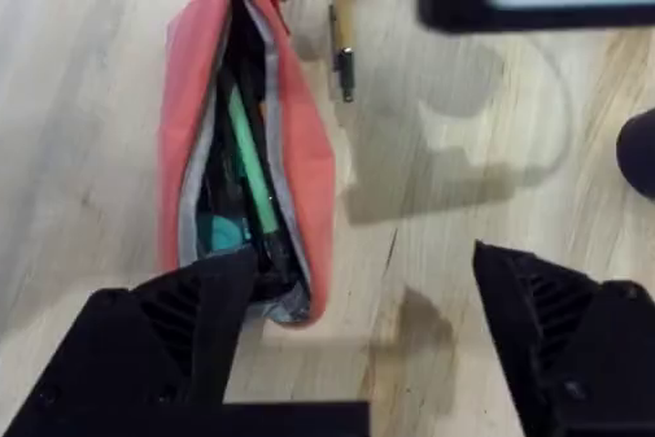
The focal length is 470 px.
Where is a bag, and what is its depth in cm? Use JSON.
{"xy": [245, 161], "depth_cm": 30.2}
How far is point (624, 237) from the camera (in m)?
0.389
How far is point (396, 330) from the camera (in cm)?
34.4
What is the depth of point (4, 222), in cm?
30.5
